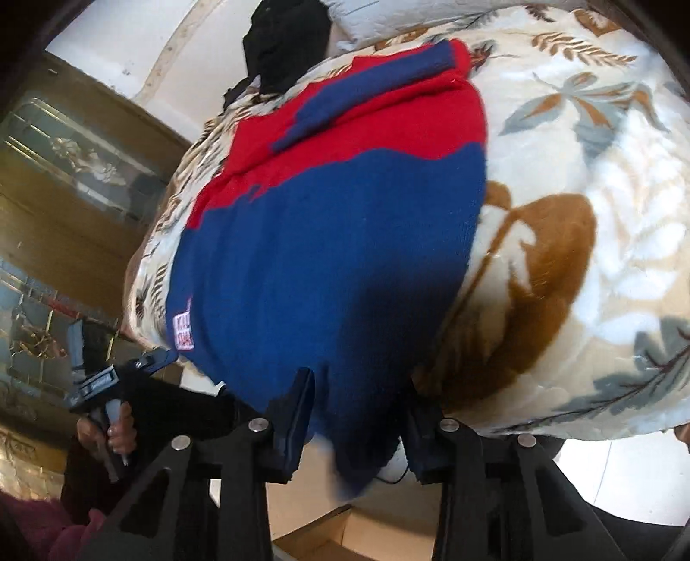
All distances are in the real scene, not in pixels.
The direct distance between point column 422, row 218 and point column 570, row 367 works out to 9.8 cm.
The direct distance between point column 294, row 423 and point column 310, row 130 works out to 29.4 cm.
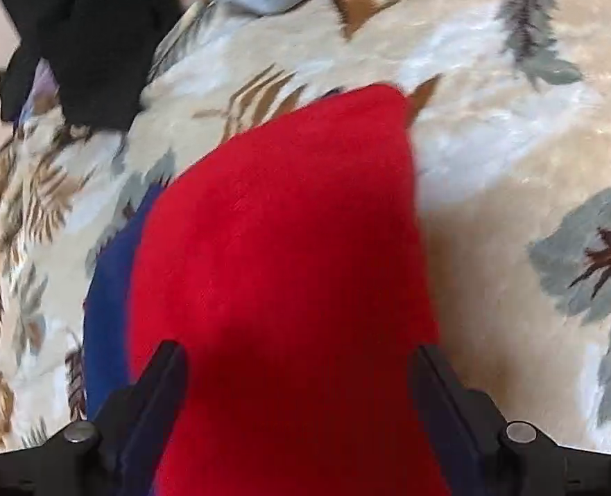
The direct distance between point column 383, row 343 and point column 41, row 456 works out to 12.2 cm.
The direct distance between point column 434, row 364 and point column 514, row 60 works out to 17.0 cm.
